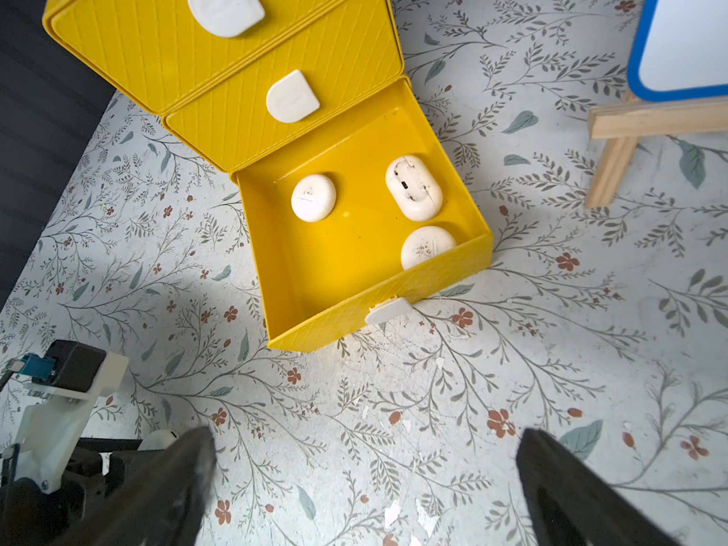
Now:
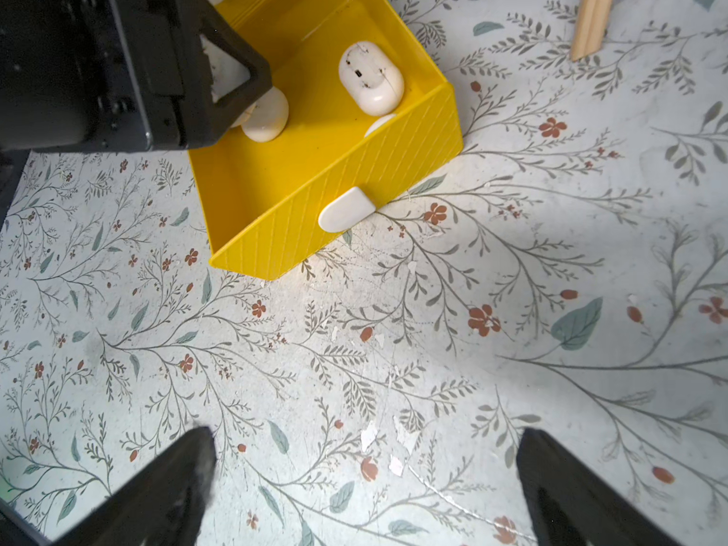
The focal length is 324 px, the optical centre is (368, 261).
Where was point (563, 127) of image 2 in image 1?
[576, 263]
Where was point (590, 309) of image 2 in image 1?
[592, 428]
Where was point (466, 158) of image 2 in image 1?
[492, 273]
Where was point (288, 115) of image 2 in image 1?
[334, 201]
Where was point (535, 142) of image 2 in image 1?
[552, 271]
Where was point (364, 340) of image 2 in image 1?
[393, 423]
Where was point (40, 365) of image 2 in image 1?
hidden
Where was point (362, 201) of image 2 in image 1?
[404, 305]
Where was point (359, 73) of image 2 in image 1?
[405, 185]
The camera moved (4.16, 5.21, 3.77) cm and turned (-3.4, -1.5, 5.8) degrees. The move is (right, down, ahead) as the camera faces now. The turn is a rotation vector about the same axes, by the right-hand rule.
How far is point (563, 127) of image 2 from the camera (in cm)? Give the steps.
In image 1: (576, 263)
Lens distortion: small, but non-square pixels can throw off triangulation
Depth by eye: about 21.4 cm
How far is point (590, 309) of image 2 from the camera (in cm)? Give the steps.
In image 1: (592, 428)
Lens distortion: small, but non-square pixels can throw off triangulation
Depth by eye: about 18.6 cm
